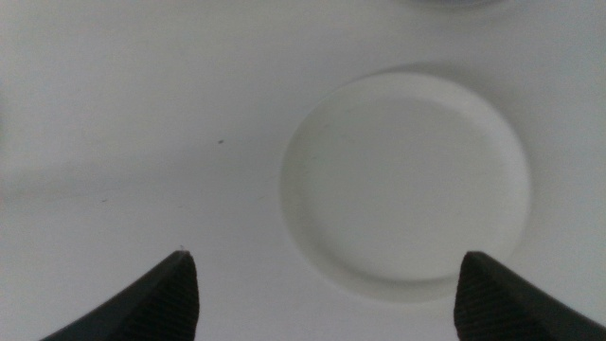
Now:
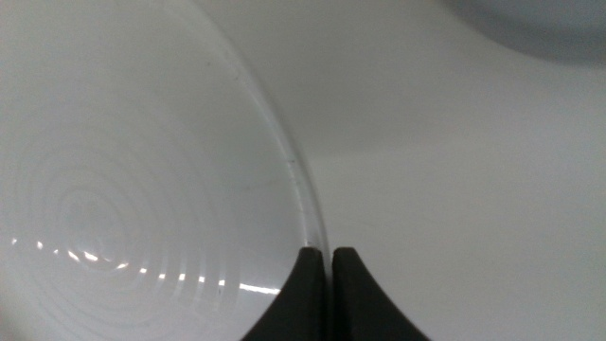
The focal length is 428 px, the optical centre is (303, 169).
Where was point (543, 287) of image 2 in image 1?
[442, 124]
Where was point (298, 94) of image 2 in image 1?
[295, 26]
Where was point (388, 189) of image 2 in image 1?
[346, 74]
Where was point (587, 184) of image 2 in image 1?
[465, 63]
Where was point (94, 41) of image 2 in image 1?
out of view
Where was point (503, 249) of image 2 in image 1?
[416, 103]
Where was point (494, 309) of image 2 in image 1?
[411, 140]
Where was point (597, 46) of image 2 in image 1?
out of view
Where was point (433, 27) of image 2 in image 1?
out of view
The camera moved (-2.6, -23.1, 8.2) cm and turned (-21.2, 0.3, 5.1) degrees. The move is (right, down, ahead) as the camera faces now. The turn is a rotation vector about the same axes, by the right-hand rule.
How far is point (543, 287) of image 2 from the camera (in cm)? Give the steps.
Same point in image 1: (442, 124)
Lens distortion: small
With the camera's turn undone = (442, 124) rotated by (21.2, -0.3, -5.1) degrees = (444, -65)
Disparity in y = -65 - 287 = -352 px
Pixels from centre = -65 - 169 = -234 px
Depth = (focal length * move down - pixels from centre * move ahead) / disparity = (428 * (-23.1) - (-234) * 8.2) / (-352) = (-9886.8 - (-1918.8)) / (-352) = -7968 / (-352) = 22.6 cm
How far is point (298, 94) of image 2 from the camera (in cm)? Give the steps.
Same point in image 1: (295, 26)
Lens distortion: small
With the camera's turn undone = (295, 26) rotated by (21.2, -0.3, -5.1) degrees = (267, -184)
Disparity in y = -184 - 94 = -278 px
Pixels from centre = -184 - 169 = -353 px
Depth = (focal length * move down - pixels from centre * move ahead) / disparity = (428 * (-23.1) - (-353) * 8.2) / (-278) = (-9886.8 - (-2894.6)) / (-278) = -6992.2 / (-278) = 25.2 cm
